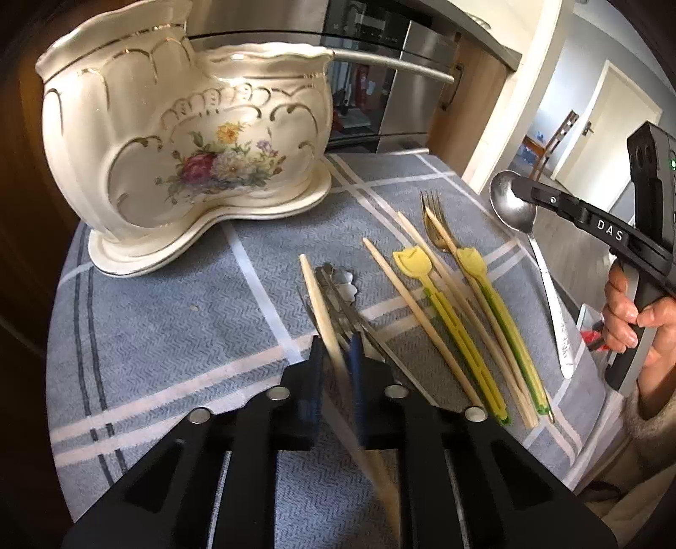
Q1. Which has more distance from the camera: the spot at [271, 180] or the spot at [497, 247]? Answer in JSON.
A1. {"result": "spot at [497, 247]"}

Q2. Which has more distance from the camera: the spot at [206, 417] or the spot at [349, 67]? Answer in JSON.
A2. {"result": "spot at [349, 67]"}

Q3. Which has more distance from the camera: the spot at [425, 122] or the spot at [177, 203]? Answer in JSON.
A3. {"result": "spot at [425, 122]"}

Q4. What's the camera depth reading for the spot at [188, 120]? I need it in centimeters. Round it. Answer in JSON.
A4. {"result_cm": 8}

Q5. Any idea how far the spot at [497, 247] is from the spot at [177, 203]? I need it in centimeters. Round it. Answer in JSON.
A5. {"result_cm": 26}

